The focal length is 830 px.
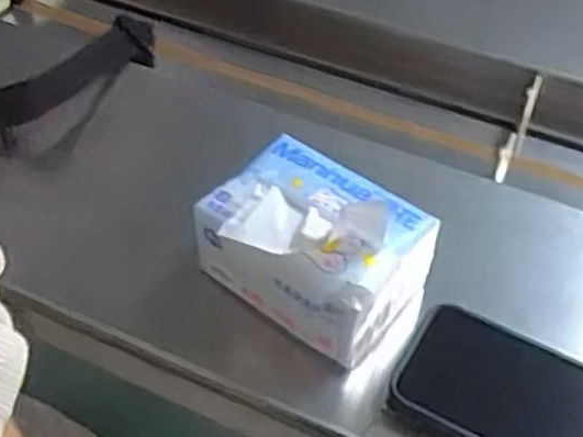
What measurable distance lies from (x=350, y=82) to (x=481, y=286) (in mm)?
285

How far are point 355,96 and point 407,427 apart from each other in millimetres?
347

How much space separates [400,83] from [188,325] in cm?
32.2

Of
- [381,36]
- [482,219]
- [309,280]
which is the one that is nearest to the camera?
[309,280]

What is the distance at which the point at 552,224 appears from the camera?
0.568m

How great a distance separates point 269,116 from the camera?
0.627 m

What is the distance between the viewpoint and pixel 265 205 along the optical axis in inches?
19.10

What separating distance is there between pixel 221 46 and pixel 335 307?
0.387 metres

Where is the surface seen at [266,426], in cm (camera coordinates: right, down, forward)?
(-2.0, 16.7, 66.2)

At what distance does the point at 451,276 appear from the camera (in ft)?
1.706

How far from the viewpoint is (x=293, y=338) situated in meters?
0.504

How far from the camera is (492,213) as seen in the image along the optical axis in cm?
56.3

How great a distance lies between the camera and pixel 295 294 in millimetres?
467

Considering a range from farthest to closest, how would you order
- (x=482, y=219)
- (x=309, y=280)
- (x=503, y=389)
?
(x=482, y=219) → (x=503, y=389) → (x=309, y=280)

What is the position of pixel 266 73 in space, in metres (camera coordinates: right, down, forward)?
(-0.023, -0.132, 0.750)

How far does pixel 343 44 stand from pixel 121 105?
230 mm

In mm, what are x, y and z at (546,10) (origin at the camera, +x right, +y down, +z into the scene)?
(237, -194, 775)

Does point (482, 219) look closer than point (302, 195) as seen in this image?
No

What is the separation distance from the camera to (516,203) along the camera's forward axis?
0.577m

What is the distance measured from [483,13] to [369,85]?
0.144 m

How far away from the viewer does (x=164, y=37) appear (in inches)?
30.02

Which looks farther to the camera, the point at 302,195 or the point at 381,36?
the point at 381,36

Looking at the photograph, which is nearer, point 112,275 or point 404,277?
point 404,277
